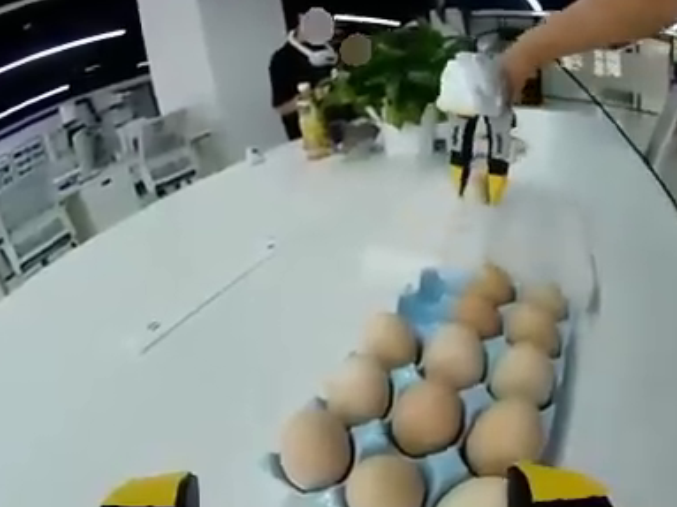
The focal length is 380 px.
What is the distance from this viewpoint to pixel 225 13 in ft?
8.45

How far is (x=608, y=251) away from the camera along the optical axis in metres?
0.37

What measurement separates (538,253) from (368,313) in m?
0.21

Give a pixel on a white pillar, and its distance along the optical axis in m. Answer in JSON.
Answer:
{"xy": [209, 48], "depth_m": 2.568}

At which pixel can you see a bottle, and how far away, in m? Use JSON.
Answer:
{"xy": [306, 133], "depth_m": 0.963}

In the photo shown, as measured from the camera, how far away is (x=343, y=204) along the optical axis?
0.62 meters

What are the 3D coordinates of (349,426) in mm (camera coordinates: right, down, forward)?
(6, 100, 201)

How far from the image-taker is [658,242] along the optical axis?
1.221 feet

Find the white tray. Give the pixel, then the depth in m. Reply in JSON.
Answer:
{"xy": [555, 237], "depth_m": 0.414}

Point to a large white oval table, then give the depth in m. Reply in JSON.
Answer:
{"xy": [89, 382], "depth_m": 0.316}

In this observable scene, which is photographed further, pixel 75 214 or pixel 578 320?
pixel 75 214

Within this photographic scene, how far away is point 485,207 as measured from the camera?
1.681 ft

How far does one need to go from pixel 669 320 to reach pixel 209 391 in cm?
43.6

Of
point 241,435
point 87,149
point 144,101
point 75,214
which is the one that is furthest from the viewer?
point 144,101

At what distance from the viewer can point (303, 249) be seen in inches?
19.48

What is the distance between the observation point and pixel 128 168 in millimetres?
2247

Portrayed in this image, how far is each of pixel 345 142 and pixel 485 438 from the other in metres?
0.89

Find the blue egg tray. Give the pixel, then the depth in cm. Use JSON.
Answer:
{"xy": [425, 299], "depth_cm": 31.7}

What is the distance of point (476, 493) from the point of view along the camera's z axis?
0.455 ft

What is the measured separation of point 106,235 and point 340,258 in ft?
2.11

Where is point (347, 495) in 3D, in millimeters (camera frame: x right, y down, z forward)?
(4, 118, 157)

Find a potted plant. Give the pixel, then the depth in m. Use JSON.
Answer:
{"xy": [396, 75], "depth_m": 0.704}

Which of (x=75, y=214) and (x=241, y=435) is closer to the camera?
(x=241, y=435)
